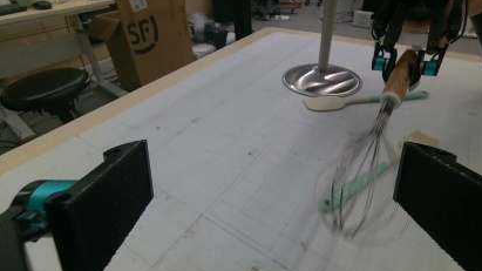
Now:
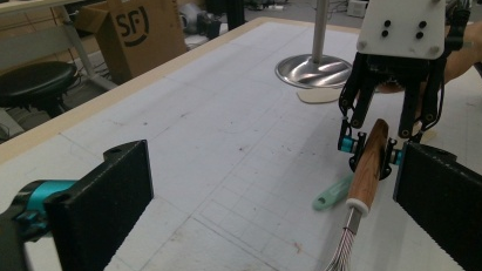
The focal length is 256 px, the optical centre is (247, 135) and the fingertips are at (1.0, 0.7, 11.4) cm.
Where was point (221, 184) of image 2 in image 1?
[230, 186]
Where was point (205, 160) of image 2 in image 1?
[216, 163]
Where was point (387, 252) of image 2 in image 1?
[390, 253]
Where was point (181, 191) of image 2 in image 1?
[193, 192]
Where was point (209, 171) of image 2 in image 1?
[219, 174]
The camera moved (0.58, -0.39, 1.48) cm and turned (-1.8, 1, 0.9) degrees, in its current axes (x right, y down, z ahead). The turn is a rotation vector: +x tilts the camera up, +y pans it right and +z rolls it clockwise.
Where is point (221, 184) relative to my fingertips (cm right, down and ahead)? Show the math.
Same point in image 1: (230, 186)
Lens distortion: small
Corrected for the turn = (230, 186) rotated by (1.8, -1, -0.9) degrees = (226, 178)
Parallax in y = 178 - 184 = -6 px, too small to triangulate
Depth ≈ 27.6 cm
Right of the camera = (x - centre x) * depth / focal length = (221 - 247) * 27.6 / 256 = -2.8 cm
Down from the camera = (y - centre y) * depth / focal length = (184 - 135) * 27.6 / 256 = 5.3 cm
Offset = (right, down, depth) - fingertips = (-2.8, 5.3, 27.6) - (1.0, 0.7, 11.4) = (-3.8, 4.6, 16.2) cm
Between the fingers? no
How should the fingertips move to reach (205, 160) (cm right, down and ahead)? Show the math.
Same point in image 1: (216, 163)
Lens distortion: small
Corrected for the turn = (216, 163) rotated by (1.8, -1, -0.9) degrees = (212, 155)
Parallax in x = 212 - 205 = 7 px, too small to triangulate
Depth ≈ 30.7 cm
Right of the camera = (x - centre x) * depth / focal length = (205 - 247) * 30.7 / 256 = -5.0 cm
Down from the camera = (y - centre y) * depth / focal length = (160 - 135) * 30.7 / 256 = 3.0 cm
Offset = (right, down, depth) - fingertips = (-5.0, 3.0, 30.7) - (1.0, 0.7, 11.4) = (-6.0, 2.3, 19.3) cm
Between the fingers? no
